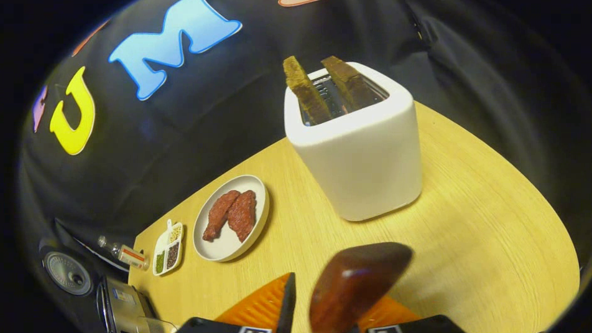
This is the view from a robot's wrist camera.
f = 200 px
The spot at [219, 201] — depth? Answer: 42.6 centimetres
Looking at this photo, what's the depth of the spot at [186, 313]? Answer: 25.2 centimetres
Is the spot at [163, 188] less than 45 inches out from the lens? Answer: Yes
